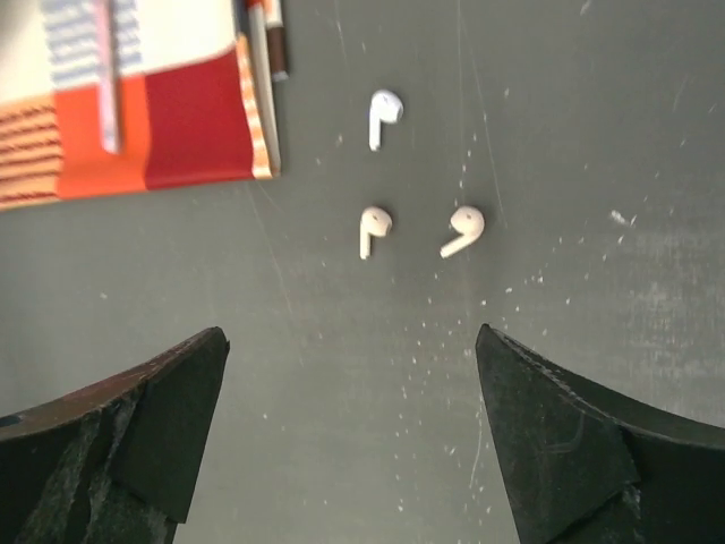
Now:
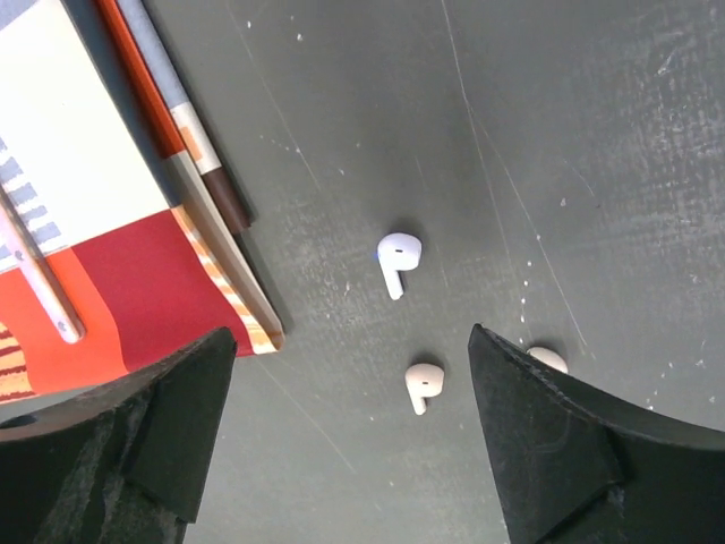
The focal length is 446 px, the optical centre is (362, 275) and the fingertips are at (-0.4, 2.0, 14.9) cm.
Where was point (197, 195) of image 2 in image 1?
[257, 43]
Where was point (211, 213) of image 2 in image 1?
[262, 59]
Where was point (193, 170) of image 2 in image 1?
[261, 22]
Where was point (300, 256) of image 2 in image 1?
[314, 97]
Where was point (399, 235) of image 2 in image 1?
[389, 92]
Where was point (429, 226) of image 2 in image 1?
[412, 98]
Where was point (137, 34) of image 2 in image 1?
out of view
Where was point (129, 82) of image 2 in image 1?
out of view
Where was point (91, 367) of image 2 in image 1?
[116, 180]
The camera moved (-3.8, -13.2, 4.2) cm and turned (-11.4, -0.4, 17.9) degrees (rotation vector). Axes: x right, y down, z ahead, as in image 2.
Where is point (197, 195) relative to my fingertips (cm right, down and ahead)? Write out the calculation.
Match in image 1: (257, 43)
Lens distortion: small
With the camera's turn undone = (257, 43) rotated by (11.4, 0.4, -17.9) degrees = (158, -30)
Shift in y = -30 − 195 = -225 px
Pixels from centre = -30 − 275 = -305 px
Depth = (focal length × move down − pixels from centre × move ahead) / shift = (446 × (-13.2) − (-305) × 4.2) / (-225) = (-5887.2 − (-1281)) / (-225) = -4606.2 / (-225) = 20.5 cm
Right of the camera = (x − centre x) × depth / focal length = (197 − 362) × 20.5 / 446 = -7.6 cm
Down from the camera = (y − centre y) × depth / focal length = (195 − 275) × 20.5 / 446 = -3.7 cm
Offset = (right, down, depth) − fingertips = (-7.6, -3.7, 20.5) − (-0.4, 2.0, 14.9) = (-7.2, -5.7, 5.6) cm
Between the fingers? no
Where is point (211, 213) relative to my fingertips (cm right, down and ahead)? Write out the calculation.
Match in image 1: (262, 59)
Lens distortion: small
With the camera's turn undone = (262, 59) rotated by (11.4, 0.4, -17.9) degrees = (170, -13)
Shift in y = -13 − 213 = -226 px
Pixels from centre = -13 − 275 = -288 px
Depth = (focal length × move down − pixels from centre × move ahead) / shift = (446 × (-13.2) − (-288) × 4.2) / (-226) = (-5887.2 − (-1209.6)) / (-226) = -4677.6 / (-226) = 20.7 cm
Right of the camera = (x − centre x) × depth / focal length = (211 − 362) × 20.7 / 446 = -7.0 cm
Down from the camera = (y − centre y) × depth / focal length = (213 − 275) × 20.7 / 446 = -2.9 cm
Offset = (right, down, depth) − fingertips = (-7.0, -2.9, 20.7) − (-0.4, 2.0, 14.9) = (-6.6, -4.9, 5.8) cm
Between the fingers? no
